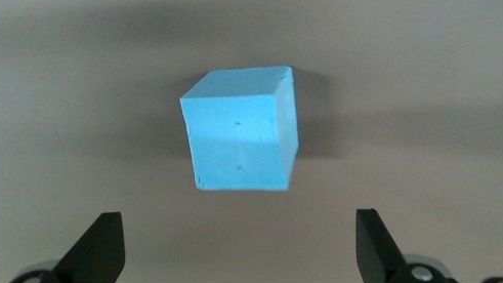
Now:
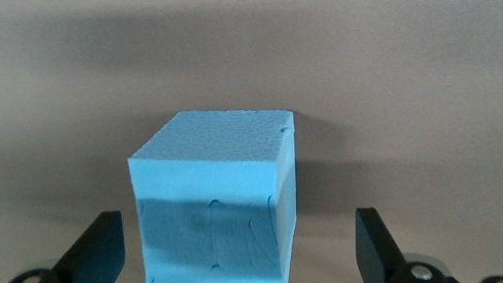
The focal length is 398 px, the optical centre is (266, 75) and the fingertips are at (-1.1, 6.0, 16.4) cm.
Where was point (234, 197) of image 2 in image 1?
[250, 120]
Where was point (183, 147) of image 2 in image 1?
[215, 90]
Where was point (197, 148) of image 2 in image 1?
[223, 90]
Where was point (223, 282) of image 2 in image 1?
[245, 178]
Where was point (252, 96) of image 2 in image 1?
[262, 58]
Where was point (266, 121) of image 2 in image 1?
[271, 73]
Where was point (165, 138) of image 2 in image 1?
[202, 86]
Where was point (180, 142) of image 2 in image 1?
[212, 88]
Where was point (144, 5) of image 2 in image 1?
out of view
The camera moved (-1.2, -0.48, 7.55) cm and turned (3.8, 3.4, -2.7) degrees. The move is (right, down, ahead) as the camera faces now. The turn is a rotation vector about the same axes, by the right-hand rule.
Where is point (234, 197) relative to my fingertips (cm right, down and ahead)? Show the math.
Match in image 1: (250, 120)
Lens distortion: small
Without the rotation = (250, 120) rotated by (-3.8, -3.4, 2.7) degrees = (223, 146)
Parallax in y = 146 − 197 = -51 px
Pixels from centre = 146 − 75 = 71 px
Depth = (focal length × move down − pixels from centre × move ahead) ÷ parallax = (398 × (-0.48) − 71 × 7.55) ÷ (-51) = (-191.04 − 536.05) ÷ (-51) = -727.09 ÷ (-51) = 14.3 cm
Right of the camera = (x − centre x) × depth ÷ focal length = (234 − 266) × 14.3 ÷ 398 = -1.1 cm
Down from the camera = (y − centre y) × depth ÷ focal length = (197 − 75) × 14.3 ÷ 398 = 4.4 cm
Offset = (right, down, depth) − fingertips = (-1.1, 4.4, 14.3) − (-1.1, 6.0, 16.4) = (0.0, -1.6, -2.1) cm
If I closed now, would that point be between the fingertips? maybe
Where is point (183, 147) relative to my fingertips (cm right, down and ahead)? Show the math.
Match in image 1: (215, 90)
Lens distortion: small
Without the rotation = (215, 90) rotated by (-3.8, -3.4, 2.7) degrees = (189, 114)
Parallax in y = 114 − 147 = -33 px
Pixels from centre = 114 − 75 = 39 px
Depth = (focal length × move down − pixels from centre × move ahead) ÷ parallax = (398 × (-0.48) − 39 × 7.55) ÷ (-33) = (-191.04 − 294.45) ÷ (-33) = -485.49 ÷ (-33) = 14.7 cm
Right of the camera = (x − centre x) × depth ÷ focal length = (183 − 266) × 14.7 ÷ 398 = -3.1 cm
Down from the camera = (y − centre y) × depth ÷ focal length = (147 − 75) × 14.7 ÷ 398 = 2.7 cm
Offset = (right, down, depth) − fingertips = (-3.1, 2.7, 14.7) − (-1.1, 6.0, 16.4) = (-2.0, -3.3, -1.7) cm
If I closed now, would that point be between the fingertips? no
